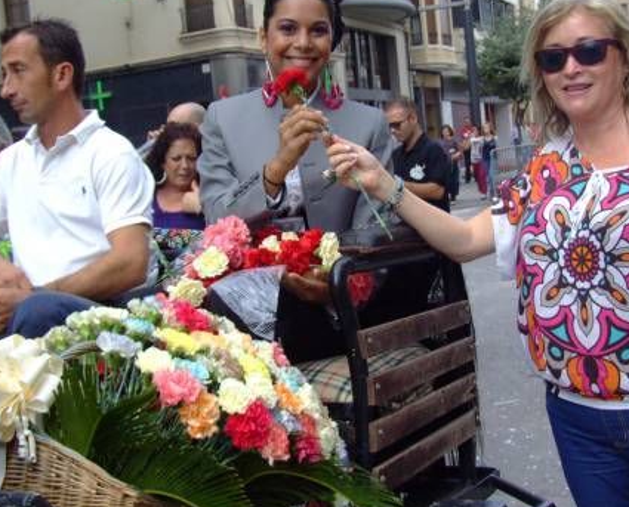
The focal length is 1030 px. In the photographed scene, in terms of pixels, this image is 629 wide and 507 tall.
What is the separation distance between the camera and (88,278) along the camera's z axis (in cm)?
288

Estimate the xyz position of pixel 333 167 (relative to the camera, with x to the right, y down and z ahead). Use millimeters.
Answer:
(49, -217, 2608)

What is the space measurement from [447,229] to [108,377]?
1094 millimetres

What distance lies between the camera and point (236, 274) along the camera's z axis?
245cm

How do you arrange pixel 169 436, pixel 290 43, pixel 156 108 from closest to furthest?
pixel 169 436, pixel 290 43, pixel 156 108

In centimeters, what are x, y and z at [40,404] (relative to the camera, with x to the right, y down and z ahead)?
(-47, 26, 176)

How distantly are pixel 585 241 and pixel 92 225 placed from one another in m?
1.49

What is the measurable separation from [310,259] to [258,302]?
0.16 meters

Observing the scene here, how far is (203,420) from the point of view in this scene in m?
1.90

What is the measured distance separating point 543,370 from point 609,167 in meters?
0.53

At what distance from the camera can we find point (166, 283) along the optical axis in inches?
122

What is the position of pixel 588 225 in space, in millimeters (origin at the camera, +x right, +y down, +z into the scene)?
(647, -66, 2423)

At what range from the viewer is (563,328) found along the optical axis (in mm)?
2475

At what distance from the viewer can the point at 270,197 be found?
2.72m

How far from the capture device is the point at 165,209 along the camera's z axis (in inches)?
219

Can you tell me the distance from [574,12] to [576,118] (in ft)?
0.87

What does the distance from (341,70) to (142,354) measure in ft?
99.9

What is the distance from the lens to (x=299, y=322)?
256 cm

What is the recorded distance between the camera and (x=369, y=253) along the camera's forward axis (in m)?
2.43

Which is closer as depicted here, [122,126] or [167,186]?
[167,186]

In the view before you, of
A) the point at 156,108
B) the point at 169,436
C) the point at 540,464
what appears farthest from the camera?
the point at 156,108

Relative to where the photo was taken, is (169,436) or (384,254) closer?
(169,436)

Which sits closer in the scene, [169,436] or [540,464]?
[169,436]
